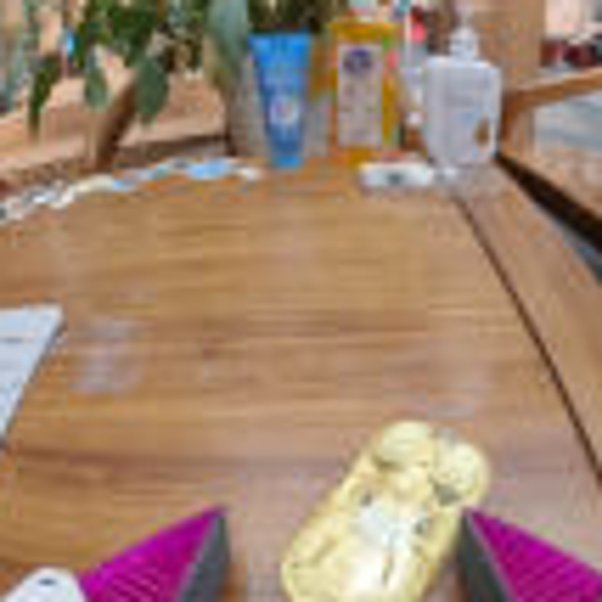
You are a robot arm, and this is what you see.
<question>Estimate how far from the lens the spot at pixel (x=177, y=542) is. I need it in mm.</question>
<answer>132mm.</answer>
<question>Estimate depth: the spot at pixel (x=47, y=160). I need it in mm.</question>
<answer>1632mm.</answer>
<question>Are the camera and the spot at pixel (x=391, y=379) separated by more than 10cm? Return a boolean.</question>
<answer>True</answer>
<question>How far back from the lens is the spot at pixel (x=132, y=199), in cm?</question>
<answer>53.1cm.</answer>
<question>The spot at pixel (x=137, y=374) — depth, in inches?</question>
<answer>11.3in.</answer>
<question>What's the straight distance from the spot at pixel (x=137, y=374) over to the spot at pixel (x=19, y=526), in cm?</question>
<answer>11.9cm.</answer>
